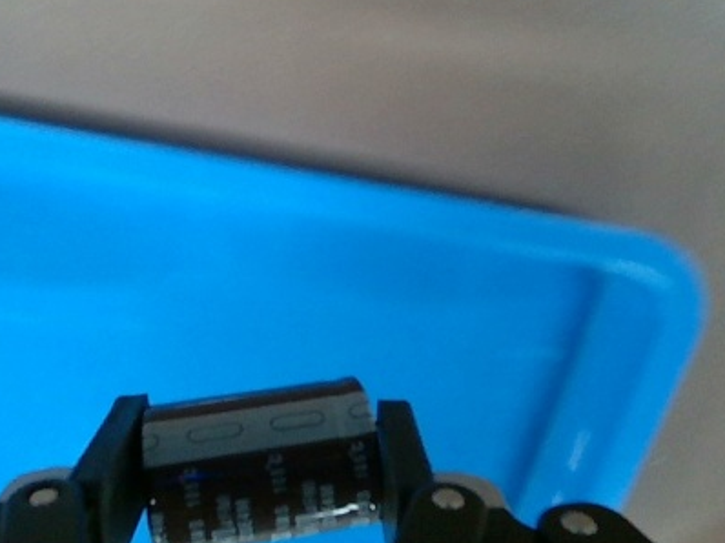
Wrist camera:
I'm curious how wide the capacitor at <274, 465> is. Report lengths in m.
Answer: 0.027 m.
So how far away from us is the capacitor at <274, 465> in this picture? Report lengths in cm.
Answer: 13.3 cm.
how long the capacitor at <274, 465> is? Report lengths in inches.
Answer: 1.7 in.
